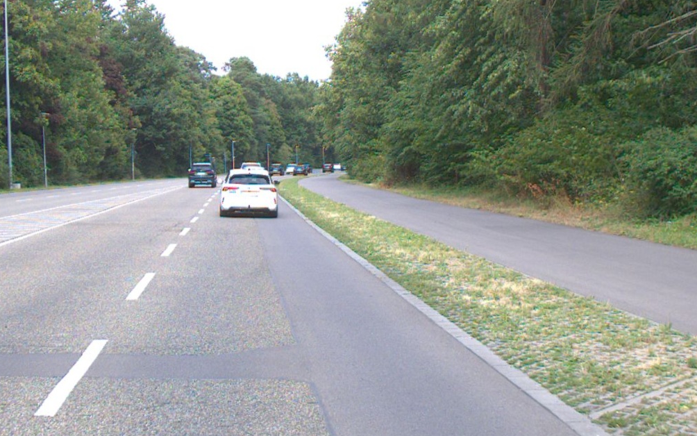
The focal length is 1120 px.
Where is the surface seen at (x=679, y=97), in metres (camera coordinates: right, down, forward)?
(8.87, -3.09, 30.86)

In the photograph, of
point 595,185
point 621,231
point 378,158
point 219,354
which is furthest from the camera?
point 378,158

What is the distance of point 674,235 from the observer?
21.5m

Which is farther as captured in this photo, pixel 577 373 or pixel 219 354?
pixel 219 354

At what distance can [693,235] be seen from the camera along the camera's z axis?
21.1 metres

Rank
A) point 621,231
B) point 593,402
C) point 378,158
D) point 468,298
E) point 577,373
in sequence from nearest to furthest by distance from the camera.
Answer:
point 593,402 < point 577,373 < point 468,298 < point 621,231 < point 378,158

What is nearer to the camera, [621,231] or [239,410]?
[239,410]

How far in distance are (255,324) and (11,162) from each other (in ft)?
224

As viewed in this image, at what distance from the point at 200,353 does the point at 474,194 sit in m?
36.0

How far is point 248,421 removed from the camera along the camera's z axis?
684cm

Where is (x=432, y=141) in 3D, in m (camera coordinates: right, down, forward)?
(3.75, -3.27, 51.02)

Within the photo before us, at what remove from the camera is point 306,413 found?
712 centimetres

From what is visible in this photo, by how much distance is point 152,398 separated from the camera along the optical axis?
7.55 m

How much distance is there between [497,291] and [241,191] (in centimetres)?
1940

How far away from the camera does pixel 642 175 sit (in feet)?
81.7

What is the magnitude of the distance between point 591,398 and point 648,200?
61.7 feet

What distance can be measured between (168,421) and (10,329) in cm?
416

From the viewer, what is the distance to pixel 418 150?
59.8 m

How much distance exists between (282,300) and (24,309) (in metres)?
3.02

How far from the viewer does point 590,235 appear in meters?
23.5

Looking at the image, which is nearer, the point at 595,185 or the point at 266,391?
the point at 266,391

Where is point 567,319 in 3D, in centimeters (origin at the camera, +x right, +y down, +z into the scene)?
(218, 96, 1148)

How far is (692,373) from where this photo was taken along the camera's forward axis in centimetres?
864
